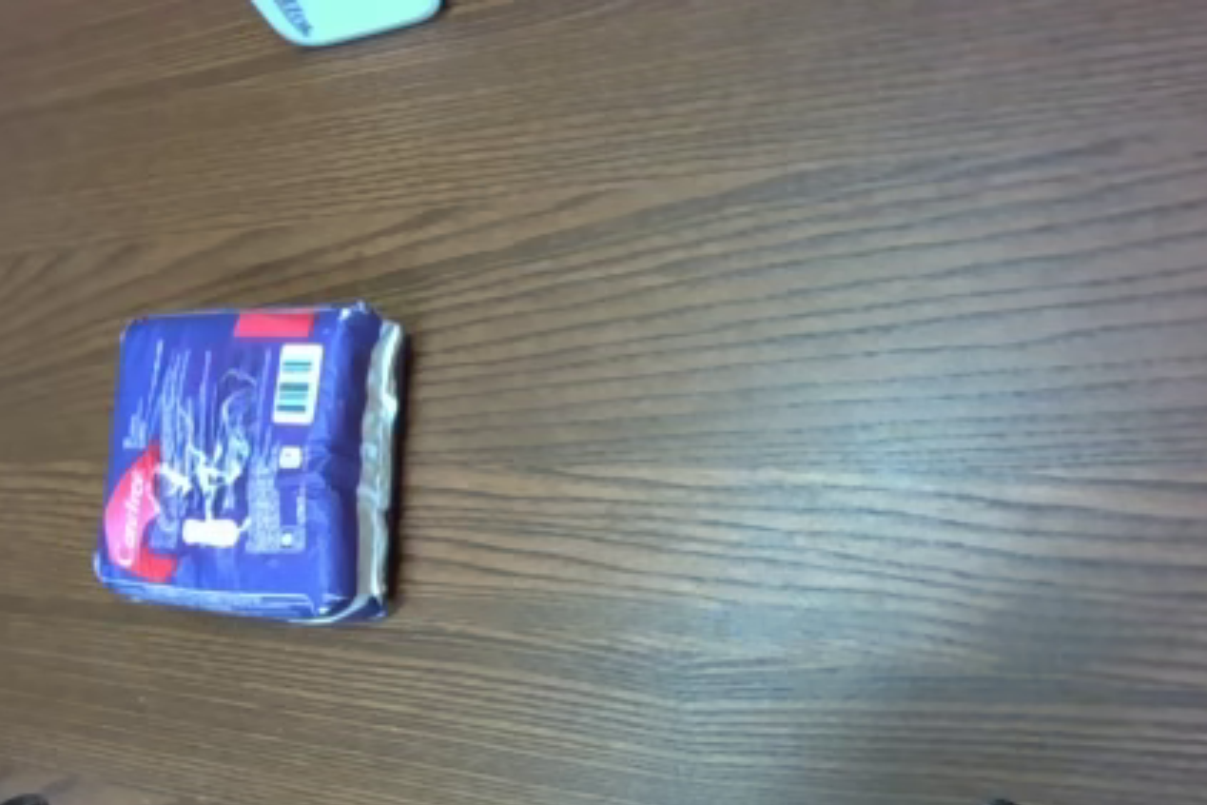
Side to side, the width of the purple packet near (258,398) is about 12.6 cm.
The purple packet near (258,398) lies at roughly 38.3 cm from the camera.
